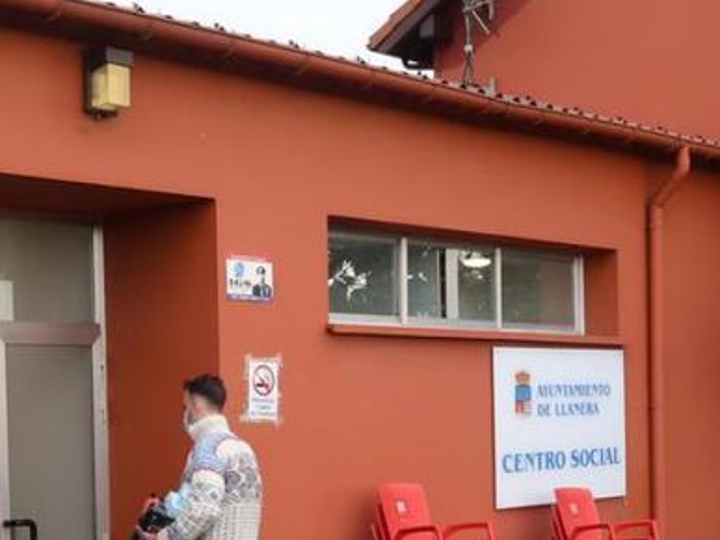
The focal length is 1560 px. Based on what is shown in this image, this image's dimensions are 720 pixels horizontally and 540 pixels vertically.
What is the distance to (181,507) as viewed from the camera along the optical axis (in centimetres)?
643

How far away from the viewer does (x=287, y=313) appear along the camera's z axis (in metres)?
7.76

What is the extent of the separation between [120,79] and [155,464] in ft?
6.54

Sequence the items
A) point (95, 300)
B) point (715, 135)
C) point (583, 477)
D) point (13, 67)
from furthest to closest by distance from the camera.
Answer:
1. point (715, 135)
2. point (583, 477)
3. point (95, 300)
4. point (13, 67)

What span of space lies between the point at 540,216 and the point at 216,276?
8.91ft

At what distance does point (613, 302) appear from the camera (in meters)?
9.98

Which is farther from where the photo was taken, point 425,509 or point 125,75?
point 425,509

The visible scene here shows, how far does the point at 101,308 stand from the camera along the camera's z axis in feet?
26.0

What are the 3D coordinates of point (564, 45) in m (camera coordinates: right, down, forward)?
(1.97, -2.15, 15.18)

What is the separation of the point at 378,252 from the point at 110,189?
2081mm

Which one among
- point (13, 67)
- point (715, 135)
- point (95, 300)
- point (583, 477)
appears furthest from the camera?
point (715, 135)

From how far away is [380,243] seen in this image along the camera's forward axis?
8.66 metres

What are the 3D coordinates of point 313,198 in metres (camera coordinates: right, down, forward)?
(-0.24, -0.36, 7.95)

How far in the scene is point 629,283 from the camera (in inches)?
398

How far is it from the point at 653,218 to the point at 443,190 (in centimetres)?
207

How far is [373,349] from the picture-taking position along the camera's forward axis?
8.24 meters

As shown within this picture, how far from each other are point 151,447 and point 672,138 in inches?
166

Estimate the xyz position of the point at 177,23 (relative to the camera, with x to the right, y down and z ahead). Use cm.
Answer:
(-80, -108, 691)

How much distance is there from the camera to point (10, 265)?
754 centimetres

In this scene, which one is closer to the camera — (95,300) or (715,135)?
(95,300)

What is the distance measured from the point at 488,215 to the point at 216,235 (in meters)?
2.19

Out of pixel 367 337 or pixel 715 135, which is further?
pixel 715 135

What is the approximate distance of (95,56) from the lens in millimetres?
6761
